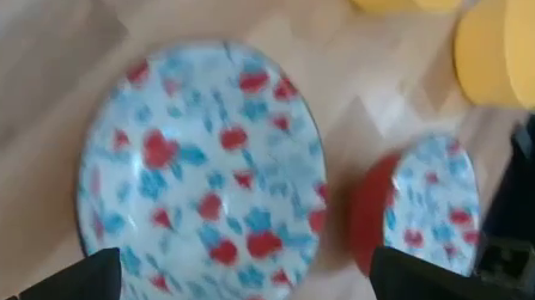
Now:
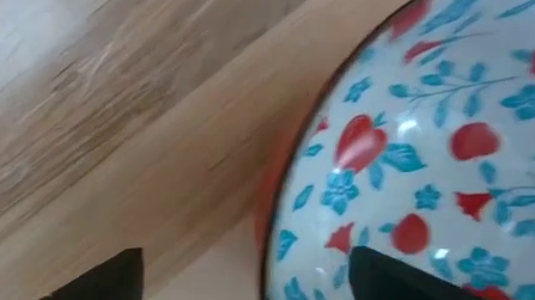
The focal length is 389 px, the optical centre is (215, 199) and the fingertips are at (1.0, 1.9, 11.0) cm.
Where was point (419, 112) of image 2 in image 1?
[194, 124]
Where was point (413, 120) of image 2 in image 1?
[191, 129]
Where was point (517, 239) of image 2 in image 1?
[272, 197]
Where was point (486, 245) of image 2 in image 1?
[258, 205]
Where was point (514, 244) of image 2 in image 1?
[271, 201]
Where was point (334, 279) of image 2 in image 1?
[160, 244]
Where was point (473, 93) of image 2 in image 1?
[221, 109]
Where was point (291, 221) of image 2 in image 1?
[118, 208]
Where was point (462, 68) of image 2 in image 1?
[206, 94]
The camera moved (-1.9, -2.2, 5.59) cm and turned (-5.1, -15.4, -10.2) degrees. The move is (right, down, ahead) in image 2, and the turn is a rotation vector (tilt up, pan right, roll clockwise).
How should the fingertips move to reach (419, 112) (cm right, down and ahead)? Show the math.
Same point in image 1: (194, 124)
Lens distortion: small
Without the rotation = (194, 124) rotated by (5.1, 15.4, 10.2) degrees = (318, 92)
Parallax in x = 318 - 419 = -101 px
Pixels from centre = 318 - 215 = 103 px
Depth = (focal length * move right - pixels from centre * move ahead) / parallax = (389 * (-1.9) - 103 * 5.59) / (-101) = (-739.1 - 575.77) / (-101) = -1314.87 / (-101) = 13.0 cm
Right of the camera = (x - centre x) * depth / focal length = (419 - 215) * 13.0 / 389 = 6.8 cm
Down from the camera = (y - centre y) * depth / focal length = (112 - 199) * 13.0 / 389 = -2.9 cm
From the fingertips = (right, down, depth) - fingertips = (6.8, -2.9, 13.0) - (1.0, 1.9, 11.0) = (5.8, -4.8, 2.0) cm
Between the fingers? no
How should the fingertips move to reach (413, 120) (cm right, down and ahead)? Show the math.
Same point in image 1: (191, 129)
Lens distortion: small
Without the rotation = (191, 129) rotated by (5.1, 15.4, 10.2) degrees = (314, 97)
Parallax in x = 314 - 413 = -99 px
Pixels from centre = 314 - 215 = 99 px
Depth = (focal length * move right - pixels from centre * move ahead) / parallax = (389 * (-1.9) - 99 * 5.59) / (-99) = (-739.1 - 553.41) / (-99) = -1292.51 / (-99) = 13.1 cm
Right of the camera = (x - centre x) * depth / focal length = (413 - 215) * 13.1 / 389 = 6.7 cm
Down from the camera = (y - centre y) * depth / focal length = (120 - 199) * 13.1 / 389 = -2.7 cm
From the fingertips = (right, down, depth) - fingertips = (6.7, -2.7, 13.1) - (1.0, 1.9, 11.0) = (5.7, -4.6, 2.1) cm
Between the fingers? no
